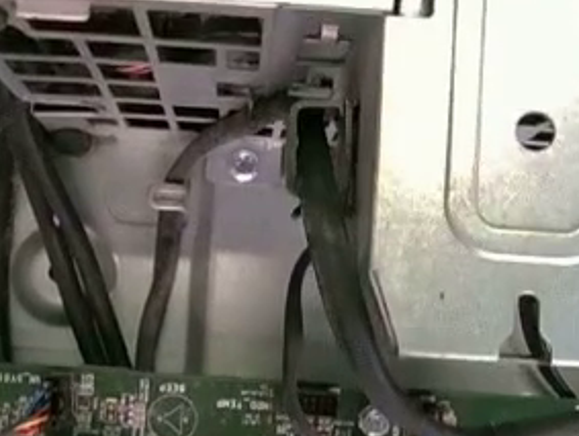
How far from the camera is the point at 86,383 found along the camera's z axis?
0.20 meters

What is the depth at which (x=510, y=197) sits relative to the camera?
12.7 cm

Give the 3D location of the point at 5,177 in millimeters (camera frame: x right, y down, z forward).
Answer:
(-77, -11, 218)

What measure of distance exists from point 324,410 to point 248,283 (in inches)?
1.61

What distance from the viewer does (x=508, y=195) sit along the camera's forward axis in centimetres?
12.7

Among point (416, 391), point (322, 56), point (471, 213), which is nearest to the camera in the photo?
point (471, 213)

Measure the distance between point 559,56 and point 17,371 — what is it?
0.14 meters

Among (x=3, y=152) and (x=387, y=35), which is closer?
(x=387, y=35)

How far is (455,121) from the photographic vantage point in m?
0.13

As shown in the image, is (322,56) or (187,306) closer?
(322,56)

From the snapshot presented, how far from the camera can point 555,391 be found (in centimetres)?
21.2

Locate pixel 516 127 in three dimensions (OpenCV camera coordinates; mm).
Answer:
(35, -13, 129)

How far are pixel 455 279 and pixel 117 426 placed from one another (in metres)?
0.11

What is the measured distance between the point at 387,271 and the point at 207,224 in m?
0.10

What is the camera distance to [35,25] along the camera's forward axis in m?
0.14

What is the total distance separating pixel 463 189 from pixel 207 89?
0.235ft

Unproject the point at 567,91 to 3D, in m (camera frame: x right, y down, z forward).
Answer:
(0.043, -0.019, 0.130)

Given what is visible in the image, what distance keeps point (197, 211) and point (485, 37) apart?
4.28 inches

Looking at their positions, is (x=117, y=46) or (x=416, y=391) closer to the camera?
(x=117, y=46)

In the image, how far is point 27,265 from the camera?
217 mm

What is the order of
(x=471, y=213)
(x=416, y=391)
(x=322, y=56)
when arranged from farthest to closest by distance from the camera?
(x=416, y=391) → (x=322, y=56) → (x=471, y=213)

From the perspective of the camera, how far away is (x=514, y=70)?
130 millimetres

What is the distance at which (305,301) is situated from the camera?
0.715 ft
